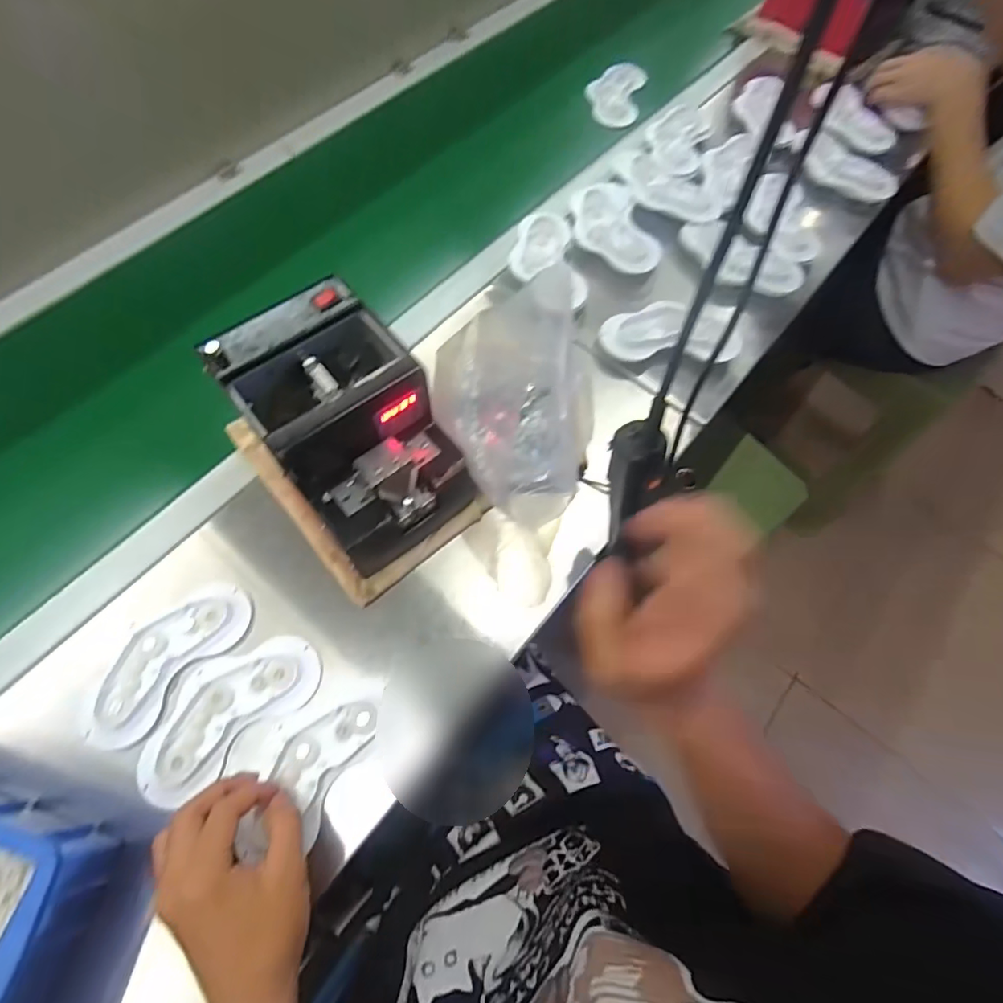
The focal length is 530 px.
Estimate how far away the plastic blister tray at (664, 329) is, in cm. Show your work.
Opposite edges: (597, 334), (740, 332)
Actual span ~ 15.9 cm
Span in the image = sqrt((740 - 597)**2 + (334 - 332)**2) = 143 px
Distance from the camera = focal length * actual span / span in the image = 530 * 15.9 / 143 = 58.9 cm
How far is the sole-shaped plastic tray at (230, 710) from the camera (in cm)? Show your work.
Opposite edges: (140, 790), (312, 647)
Actual span ~ 18.1 cm
Span in the image = sqrt((312 - 140)**2 + (790 - 647)**2) = 224 px
Distance from the camera = focal length * actual span / span in the image = 530 * 18.1 / 224 = 42.8 cm
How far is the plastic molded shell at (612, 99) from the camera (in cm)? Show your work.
Opposite edges: (620, 63), (620, 129)
Actual span ~ 10.0 cm
Span in the image = 129 - 63 = 66 px
Distance from the camera = focal length * actual span / span in the image = 530 * 10.0 / 66 = 80.3 cm
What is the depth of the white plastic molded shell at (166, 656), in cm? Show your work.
Opposite edges: (237, 589), (88, 742)
Actual span ~ 17.7 cm
Span in the image = sqrt((237 - 88)**2 + (742 - 589)**2) = 214 px
Distance from the camera = focal length * actual span / span in the image = 530 * 17.7 / 214 = 43.8 cm
